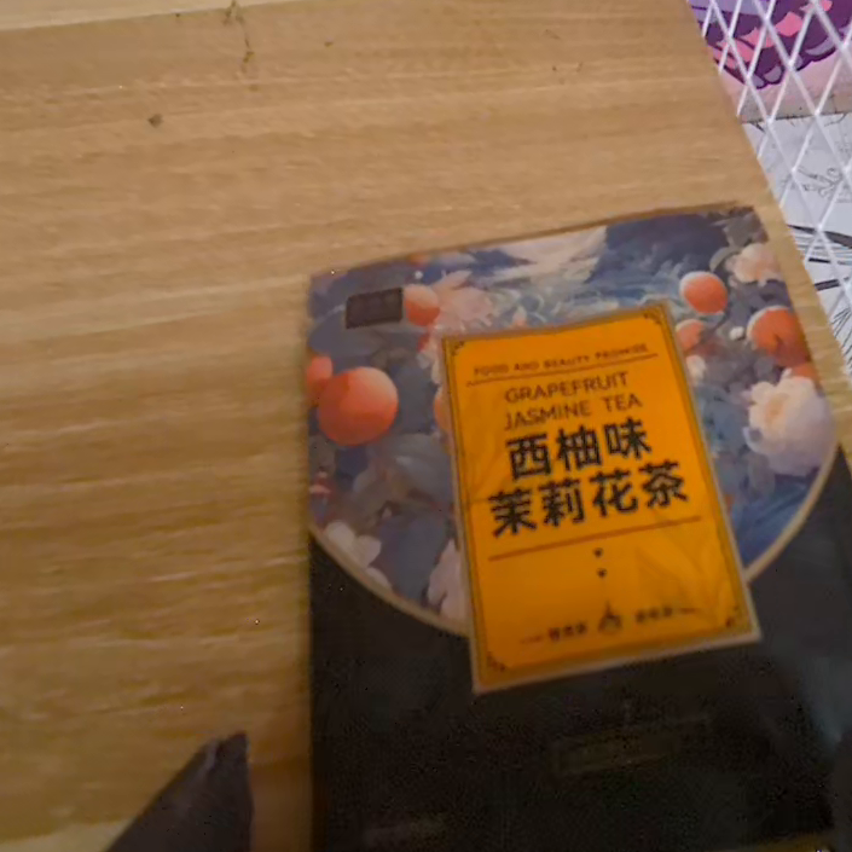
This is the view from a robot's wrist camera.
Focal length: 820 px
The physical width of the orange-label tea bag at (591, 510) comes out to 3.7 centimeters.
